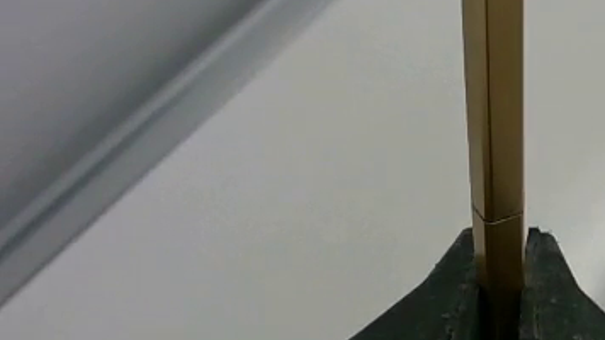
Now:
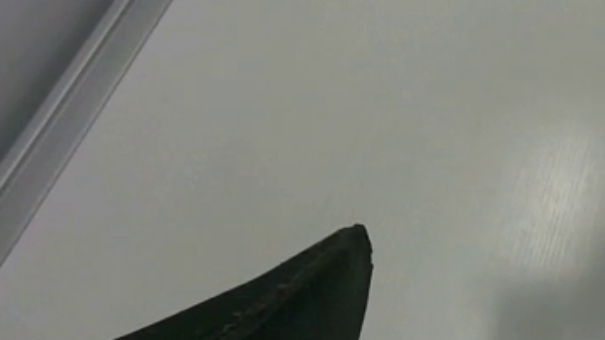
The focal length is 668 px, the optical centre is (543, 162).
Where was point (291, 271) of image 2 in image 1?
on the gripper
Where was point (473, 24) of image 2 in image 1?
out of view
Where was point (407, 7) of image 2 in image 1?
out of view
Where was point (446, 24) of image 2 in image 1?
out of view
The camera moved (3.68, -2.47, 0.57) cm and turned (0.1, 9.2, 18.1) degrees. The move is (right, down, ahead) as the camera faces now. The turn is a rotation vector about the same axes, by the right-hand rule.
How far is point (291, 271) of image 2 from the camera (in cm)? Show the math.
In image 1: it moves with the camera, so can't triangulate
Depth ≈ 11.7 cm
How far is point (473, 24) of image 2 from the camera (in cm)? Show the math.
In image 1: out of view, so can't triangulate
Depth ≈ 51.7 cm
